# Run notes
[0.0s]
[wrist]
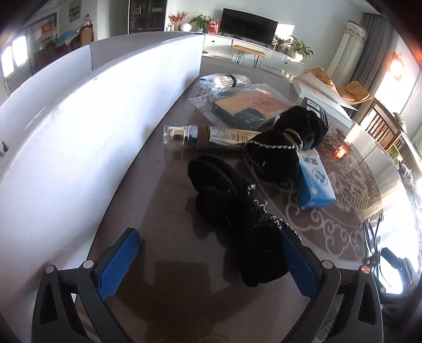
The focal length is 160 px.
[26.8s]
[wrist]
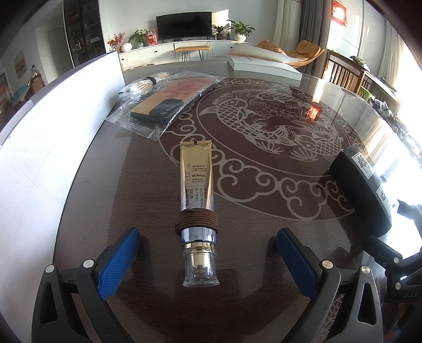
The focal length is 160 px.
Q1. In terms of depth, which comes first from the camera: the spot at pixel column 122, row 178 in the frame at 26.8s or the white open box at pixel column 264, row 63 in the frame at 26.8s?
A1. The spot at pixel column 122, row 178 in the frame at 26.8s is in front.

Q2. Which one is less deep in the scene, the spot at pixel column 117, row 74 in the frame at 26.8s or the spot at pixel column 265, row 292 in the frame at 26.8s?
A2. Looks like the spot at pixel column 265, row 292 in the frame at 26.8s.

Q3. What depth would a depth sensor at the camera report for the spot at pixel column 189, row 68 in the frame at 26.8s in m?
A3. Roughly 0.354 m.

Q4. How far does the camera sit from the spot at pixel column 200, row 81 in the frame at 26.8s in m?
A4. 0.253 m.

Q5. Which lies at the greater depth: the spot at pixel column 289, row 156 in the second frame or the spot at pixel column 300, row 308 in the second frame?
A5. That would be the spot at pixel column 289, row 156 in the second frame.

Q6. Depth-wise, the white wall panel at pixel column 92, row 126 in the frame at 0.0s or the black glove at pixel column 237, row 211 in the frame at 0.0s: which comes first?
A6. The white wall panel is closer.

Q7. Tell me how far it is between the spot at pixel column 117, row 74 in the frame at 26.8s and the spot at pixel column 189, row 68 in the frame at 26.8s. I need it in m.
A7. Best guess: 0.200 m.

